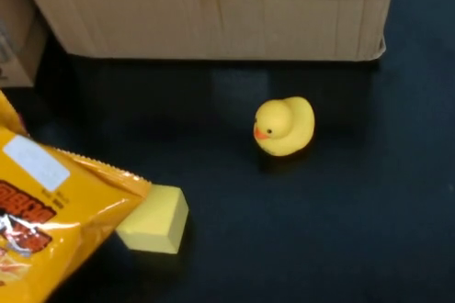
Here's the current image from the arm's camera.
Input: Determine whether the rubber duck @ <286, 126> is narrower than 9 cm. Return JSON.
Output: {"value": true}
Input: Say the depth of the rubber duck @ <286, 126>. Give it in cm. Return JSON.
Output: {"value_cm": 41.7}
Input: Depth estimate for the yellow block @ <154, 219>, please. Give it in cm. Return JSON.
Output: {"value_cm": 36.8}
